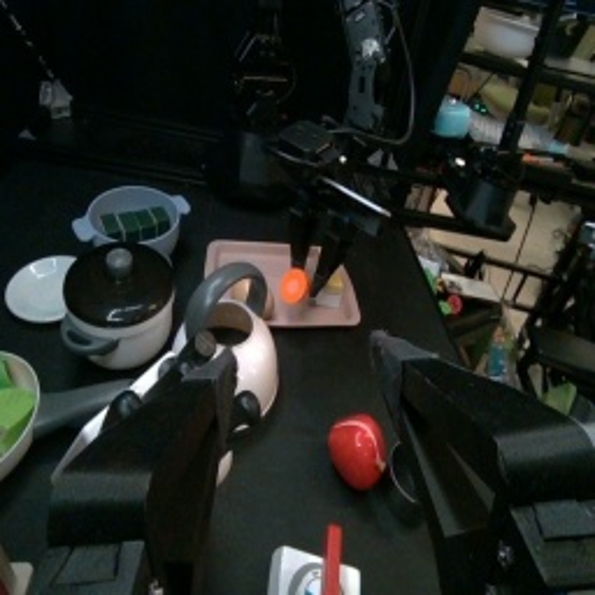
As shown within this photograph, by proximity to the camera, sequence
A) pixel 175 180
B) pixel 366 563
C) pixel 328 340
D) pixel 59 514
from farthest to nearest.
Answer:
1. pixel 175 180
2. pixel 328 340
3. pixel 366 563
4. pixel 59 514

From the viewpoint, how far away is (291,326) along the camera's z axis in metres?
0.505

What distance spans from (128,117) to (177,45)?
164 millimetres

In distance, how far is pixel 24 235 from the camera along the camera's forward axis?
1.690 feet

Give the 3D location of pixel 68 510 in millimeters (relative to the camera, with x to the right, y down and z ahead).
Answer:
(-44, 30, 69)

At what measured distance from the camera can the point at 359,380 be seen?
47.6 centimetres

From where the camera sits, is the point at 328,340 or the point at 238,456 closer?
the point at 238,456

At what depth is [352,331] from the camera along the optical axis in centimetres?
53.1

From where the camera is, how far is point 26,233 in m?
0.519

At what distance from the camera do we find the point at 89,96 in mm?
750

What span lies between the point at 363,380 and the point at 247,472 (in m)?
0.182

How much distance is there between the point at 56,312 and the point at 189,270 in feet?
0.564

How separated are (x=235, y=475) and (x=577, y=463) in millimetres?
334

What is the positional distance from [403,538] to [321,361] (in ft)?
0.608

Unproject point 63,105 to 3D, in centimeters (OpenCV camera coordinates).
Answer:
(-48.2, -30.0, 74.0)

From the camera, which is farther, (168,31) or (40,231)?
(168,31)

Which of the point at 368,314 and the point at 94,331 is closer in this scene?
the point at 94,331

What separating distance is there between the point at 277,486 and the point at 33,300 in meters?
0.341

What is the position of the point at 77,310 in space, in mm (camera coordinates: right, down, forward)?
(-214, 7, 351)

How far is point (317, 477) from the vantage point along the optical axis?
1.250 feet

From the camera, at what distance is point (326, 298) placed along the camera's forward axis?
0.545 metres

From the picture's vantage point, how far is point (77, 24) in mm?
684

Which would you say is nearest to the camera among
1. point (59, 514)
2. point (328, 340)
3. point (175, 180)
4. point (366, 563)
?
point (59, 514)
